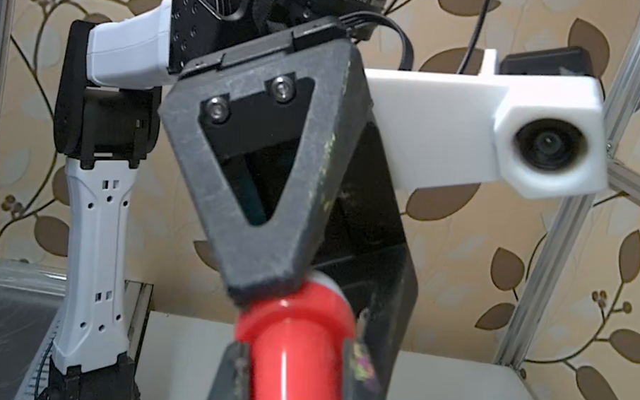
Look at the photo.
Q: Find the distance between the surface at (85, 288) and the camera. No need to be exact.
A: Around 485 millimeters.
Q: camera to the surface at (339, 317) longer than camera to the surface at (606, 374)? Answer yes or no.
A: No.
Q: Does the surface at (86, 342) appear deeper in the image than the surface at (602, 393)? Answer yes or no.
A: No.
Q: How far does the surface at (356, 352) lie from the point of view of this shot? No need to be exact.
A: Around 95 millimeters.
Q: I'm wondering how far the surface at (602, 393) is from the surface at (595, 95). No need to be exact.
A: Around 871 millimeters.
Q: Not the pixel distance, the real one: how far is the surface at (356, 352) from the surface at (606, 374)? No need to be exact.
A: Around 964 millimeters.
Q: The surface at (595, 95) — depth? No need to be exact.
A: Around 186 millimeters.
